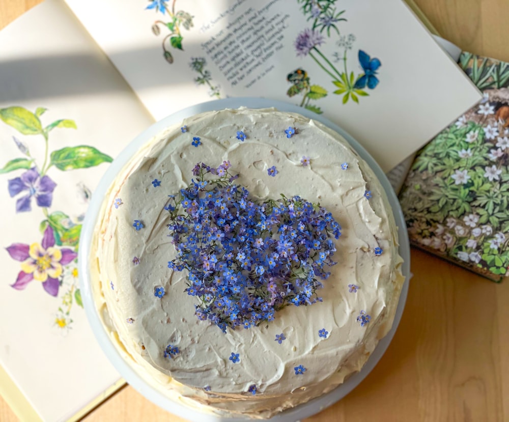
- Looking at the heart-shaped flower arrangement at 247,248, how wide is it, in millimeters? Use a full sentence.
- The width of the heart-shaped flower arrangement at 247,248 is 126 mm.
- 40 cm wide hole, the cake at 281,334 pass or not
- yes
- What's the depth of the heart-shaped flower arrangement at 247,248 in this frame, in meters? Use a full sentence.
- Measured from the camera, the heart-shaped flower arrangement at 247,248 is 0.48 m away.
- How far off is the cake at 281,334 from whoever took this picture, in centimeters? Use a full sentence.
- The distance from the camera to the cake at 281,334 is 50 cm.
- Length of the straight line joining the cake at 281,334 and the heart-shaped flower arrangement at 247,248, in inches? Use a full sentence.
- The vector from the cake at 281,334 to the heart-shaped flower arrangement at 247,248 has a length of 3 in.
